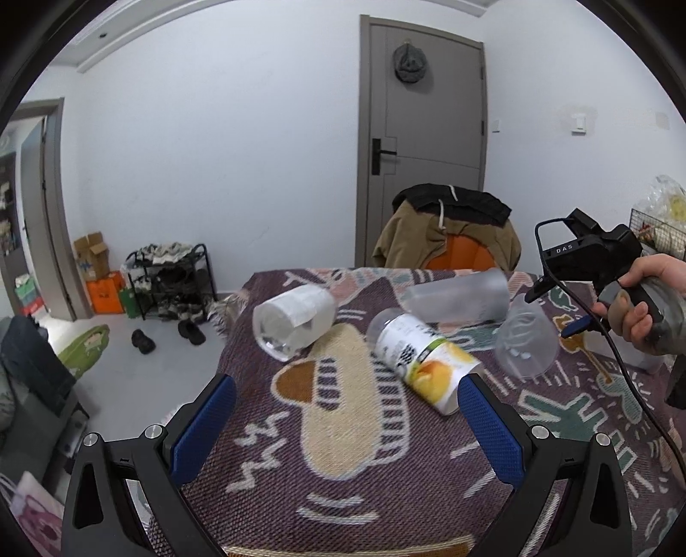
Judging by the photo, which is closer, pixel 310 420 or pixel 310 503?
pixel 310 503

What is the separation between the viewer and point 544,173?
0.947 metres

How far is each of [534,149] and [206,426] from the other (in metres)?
1.617

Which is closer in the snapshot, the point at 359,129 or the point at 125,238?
the point at 359,129

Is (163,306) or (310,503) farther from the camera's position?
(163,306)

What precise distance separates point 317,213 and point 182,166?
980 millimetres

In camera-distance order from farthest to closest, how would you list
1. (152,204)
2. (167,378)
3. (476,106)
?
1. (152,204)
2. (476,106)
3. (167,378)

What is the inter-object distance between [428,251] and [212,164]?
138.3cm

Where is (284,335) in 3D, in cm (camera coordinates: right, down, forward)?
(-6.8, 4.2, 28.7)

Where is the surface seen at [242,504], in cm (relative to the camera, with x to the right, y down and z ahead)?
(-8.0, 15.9, 14.6)

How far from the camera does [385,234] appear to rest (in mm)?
1020

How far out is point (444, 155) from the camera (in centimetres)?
145.6

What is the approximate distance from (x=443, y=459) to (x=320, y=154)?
1.601m

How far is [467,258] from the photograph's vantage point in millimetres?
1019

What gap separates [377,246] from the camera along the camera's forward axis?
106.2 centimetres

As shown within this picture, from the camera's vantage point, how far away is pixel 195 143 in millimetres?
1266

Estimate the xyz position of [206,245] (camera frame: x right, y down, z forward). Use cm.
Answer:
(-95.1, -36.0, 160.9)

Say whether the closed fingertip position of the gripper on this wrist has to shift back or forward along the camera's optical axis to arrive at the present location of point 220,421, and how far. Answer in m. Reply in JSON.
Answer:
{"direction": "back", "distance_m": 0.043}

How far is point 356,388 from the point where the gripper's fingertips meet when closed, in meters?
0.153

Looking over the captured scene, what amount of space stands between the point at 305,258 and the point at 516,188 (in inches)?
55.58

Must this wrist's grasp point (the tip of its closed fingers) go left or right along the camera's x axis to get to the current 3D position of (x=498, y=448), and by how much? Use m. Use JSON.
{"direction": "right", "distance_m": 0.052}

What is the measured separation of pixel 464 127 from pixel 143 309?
104.46 inches

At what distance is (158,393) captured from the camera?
106.7 centimetres

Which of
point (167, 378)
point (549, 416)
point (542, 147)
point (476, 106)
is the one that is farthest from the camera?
point (476, 106)

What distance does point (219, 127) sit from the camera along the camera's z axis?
124.4 cm

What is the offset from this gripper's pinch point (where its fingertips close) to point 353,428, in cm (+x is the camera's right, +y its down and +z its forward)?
(0.8, 8.7, 9.4)

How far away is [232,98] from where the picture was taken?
3.816 feet
